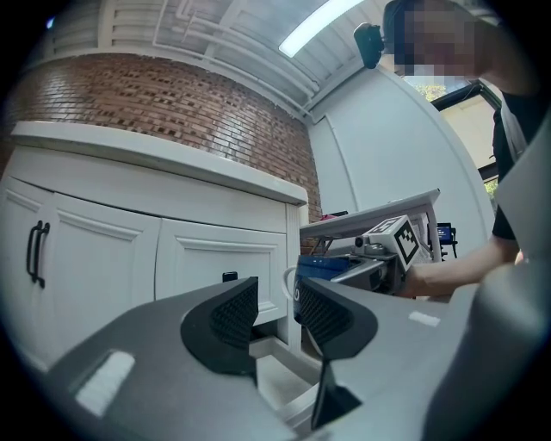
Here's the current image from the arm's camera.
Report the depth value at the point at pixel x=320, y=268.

15.0 centimetres, roughly.

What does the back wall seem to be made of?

The wall behind the cabinet seems to be made of reddish-brown brick.

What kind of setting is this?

Indoors, beside a white cabinet

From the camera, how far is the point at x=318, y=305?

The camera is 7.3 centimetres from the point at x=318, y=305.

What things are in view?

A white cabinet, an open drawer, gripper jaws, a person, a second device with a black-and-white marker, and a ceiling light are in view.

